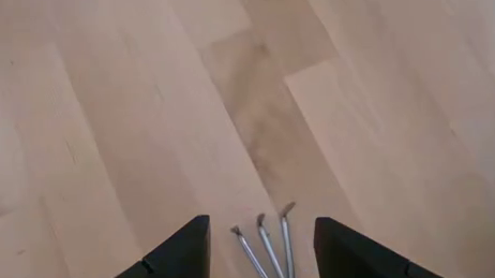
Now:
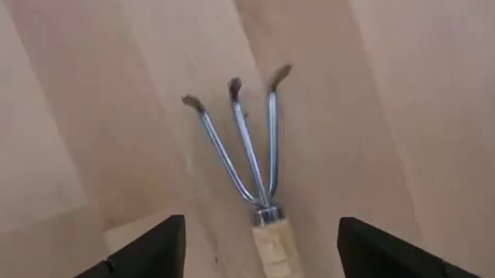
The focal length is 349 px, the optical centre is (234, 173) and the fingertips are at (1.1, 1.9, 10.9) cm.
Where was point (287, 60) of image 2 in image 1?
[292, 199]
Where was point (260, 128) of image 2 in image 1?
[279, 242]
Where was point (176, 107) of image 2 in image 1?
[222, 234]
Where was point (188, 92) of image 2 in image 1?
[232, 225]
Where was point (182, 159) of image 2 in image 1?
[227, 268]
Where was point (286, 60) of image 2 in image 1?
[292, 199]
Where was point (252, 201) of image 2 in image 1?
out of view
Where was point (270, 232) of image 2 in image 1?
out of view
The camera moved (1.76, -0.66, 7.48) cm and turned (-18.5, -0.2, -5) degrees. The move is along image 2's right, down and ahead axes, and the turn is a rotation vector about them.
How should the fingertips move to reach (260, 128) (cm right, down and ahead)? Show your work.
Same point in image 1: (279, 242)
Lens distortion: small
Without the rotation = (279, 242) rotated by (18.5, 0.2, 5) degrees = (278, 132)
Parallax in x = 278 - 260 = 18 px
Pixels from centre = 278 - 234 = 44 px
Depth = (focal length * move right - pixels from centre * move ahead) / parallax = (349 * 1.76 - 44 * 7.48) / 18 = (614.24 - 329.12) / 18 = 285.12 / 18 = 15.8 cm
Right of the camera = (x - centre x) * depth / focal length = (260 - 234) * 15.8 / 349 = 1.2 cm
Down from the camera = (y - centre y) * depth / focal length = (128 - 173) * 15.8 / 349 = -2.0 cm
Offset = (right, down, depth) - fingertips = (1.2, -2.0, 15.8) - (1.1, 1.9, 10.9) = (0.1, -3.9, 4.9) cm
Between the fingers? no
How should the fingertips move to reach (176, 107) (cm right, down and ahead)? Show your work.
Same point in image 1: (222, 234)
Lens distortion: small
Without the rotation = (222, 234) rotated by (18.5, 0.2, 5) degrees = (223, 119)
Parallax in x = 223 - 176 = 47 px
Pixels from centre = 223 - 234 = -11 px
Depth = (focal length * move right - pixels from centre * move ahead) / parallax = (349 * 1.76 - (-11) * 7.48) / 47 = (614.24 - (-82.28)) / 47 = 696.52 / 47 = 14.8 cm
Right of the camera = (x - centre x) * depth / focal length = (176 - 234) * 14.8 / 349 = -2.5 cm
Down from the camera = (y - centre y) * depth / focal length = (107 - 173) * 14.8 / 349 = -2.8 cm
Offset = (right, down, depth) - fingertips = (-2.5, -2.8, 14.8) - (1.1, 1.9, 10.9) = (-3.6, -4.7, 3.9) cm
Between the fingers? no
